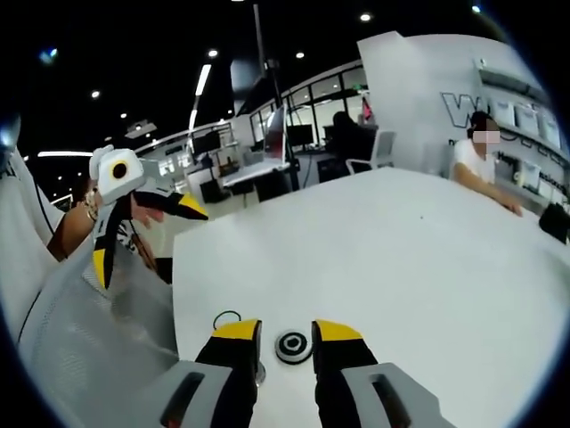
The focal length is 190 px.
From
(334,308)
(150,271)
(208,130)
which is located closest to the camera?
(334,308)

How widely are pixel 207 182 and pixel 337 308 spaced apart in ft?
12.118

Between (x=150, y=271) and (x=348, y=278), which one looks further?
(x=150, y=271)

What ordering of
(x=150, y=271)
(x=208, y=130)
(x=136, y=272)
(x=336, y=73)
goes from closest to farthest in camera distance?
1. (x=136, y=272)
2. (x=150, y=271)
3. (x=336, y=73)
4. (x=208, y=130)

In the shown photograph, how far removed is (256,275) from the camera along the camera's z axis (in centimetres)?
32.5

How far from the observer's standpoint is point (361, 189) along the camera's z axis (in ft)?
2.173

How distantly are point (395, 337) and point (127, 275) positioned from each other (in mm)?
419

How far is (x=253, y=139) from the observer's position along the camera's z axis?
5143mm

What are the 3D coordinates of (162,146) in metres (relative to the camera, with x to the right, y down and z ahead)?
(-3.533, -2.312, 4.118)

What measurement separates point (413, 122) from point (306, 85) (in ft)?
8.265

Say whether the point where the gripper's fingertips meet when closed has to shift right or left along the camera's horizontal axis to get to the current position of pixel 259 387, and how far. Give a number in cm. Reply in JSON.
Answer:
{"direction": "left", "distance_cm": 3.4}

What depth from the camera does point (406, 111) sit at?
5.191ft

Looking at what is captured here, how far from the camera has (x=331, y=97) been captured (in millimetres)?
2927

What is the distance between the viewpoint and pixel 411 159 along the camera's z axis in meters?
1.817

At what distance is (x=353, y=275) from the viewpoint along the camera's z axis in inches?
11.30

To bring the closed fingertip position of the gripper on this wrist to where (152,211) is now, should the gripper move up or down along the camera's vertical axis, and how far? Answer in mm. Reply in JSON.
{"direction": "up", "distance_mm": 88}

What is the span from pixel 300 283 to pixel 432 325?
0.697 feet

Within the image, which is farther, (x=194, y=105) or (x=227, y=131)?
(x=227, y=131)

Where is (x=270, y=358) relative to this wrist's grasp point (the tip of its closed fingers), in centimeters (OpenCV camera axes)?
(-2.4, 9.1, 5.6)

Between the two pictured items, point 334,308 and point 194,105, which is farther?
point 194,105

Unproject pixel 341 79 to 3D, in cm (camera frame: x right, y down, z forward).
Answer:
(100.4, -273.7, 256.7)

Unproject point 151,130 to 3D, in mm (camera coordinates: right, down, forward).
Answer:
(-3389, -2445, 3337)

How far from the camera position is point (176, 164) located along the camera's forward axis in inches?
173.76

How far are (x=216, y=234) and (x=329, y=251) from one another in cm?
31.9

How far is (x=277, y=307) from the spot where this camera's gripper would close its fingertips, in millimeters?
141

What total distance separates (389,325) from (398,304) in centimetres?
4.0

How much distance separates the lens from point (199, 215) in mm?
229
